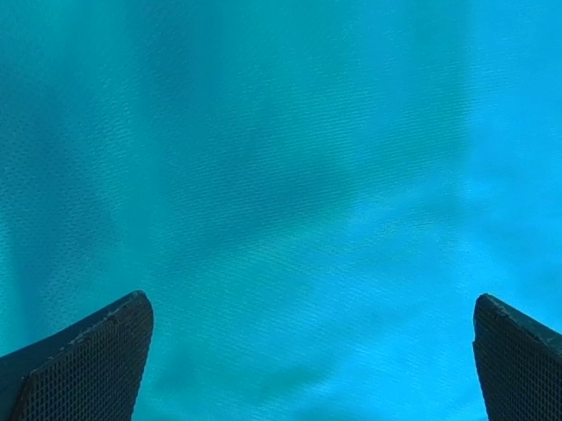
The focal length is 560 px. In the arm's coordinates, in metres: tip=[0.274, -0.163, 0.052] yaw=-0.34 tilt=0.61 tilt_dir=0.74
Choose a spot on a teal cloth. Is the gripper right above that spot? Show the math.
Teal cloth: pixel (323, 125)
Spot straight below the gripper: (271, 250)
Gap right in the picture ≈ 0.016 m
Gap up in the picture ≈ 0.041 m
Picture right, in the arm's axes = (cos(yaw), sin(yaw)) = (cos(-0.34), sin(-0.34)) = (0.943, -0.333)
Picture up, in the arm's axes = (-sin(yaw), cos(yaw)) = (0.333, 0.943)
Move = gap right × picture right + gap up × picture up = 0.016 × (0.943, -0.333) + 0.041 × (0.333, 0.943) = (0.029, 0.033) m
New position = tip + move = (0.274, -0.163) + (0.029, 0.033) = (0.303, -0.130) m
Distance to move = √(0.029² + 0.033²) = 0.044 m
Lined up (within 0.02 m)? 0.044 ≥ 0.02, so no
